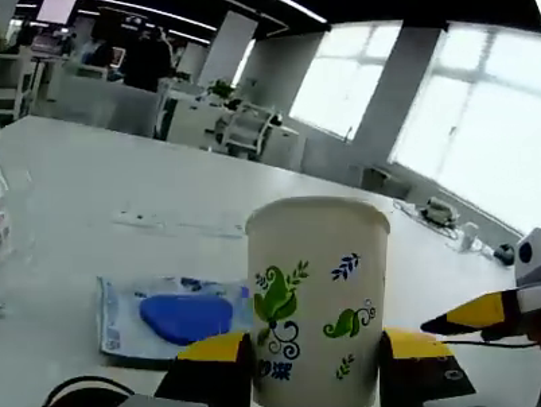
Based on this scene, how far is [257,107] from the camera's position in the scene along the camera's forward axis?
3.322 meters

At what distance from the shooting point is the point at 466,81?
2.070 metres

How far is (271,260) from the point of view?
9.9cm

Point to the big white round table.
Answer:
(51, 178)

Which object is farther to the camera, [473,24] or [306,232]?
[473,24]

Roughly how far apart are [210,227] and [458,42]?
10.210 ft

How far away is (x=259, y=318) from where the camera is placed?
0.326 ft

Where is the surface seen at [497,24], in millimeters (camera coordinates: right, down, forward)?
(2118, -1811, 1696)

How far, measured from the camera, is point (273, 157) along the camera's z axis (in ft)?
11.593

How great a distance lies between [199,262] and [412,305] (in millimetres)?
403

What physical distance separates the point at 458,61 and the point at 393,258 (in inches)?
103.96

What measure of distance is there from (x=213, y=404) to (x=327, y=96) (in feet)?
13.702

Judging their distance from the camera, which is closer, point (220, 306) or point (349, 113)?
point (220, 306)

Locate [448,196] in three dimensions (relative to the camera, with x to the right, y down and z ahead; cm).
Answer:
(154.0, -7.1, 212.7)

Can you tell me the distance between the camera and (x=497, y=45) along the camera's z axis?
1.747m

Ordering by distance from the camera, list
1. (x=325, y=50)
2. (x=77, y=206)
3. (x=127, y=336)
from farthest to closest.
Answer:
1. (x=325, y=50)
2. (x=77, y=206)
3. (x=127, y=336)

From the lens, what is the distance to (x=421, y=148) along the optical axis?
8.089ft

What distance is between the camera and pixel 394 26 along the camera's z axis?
9.577 feet
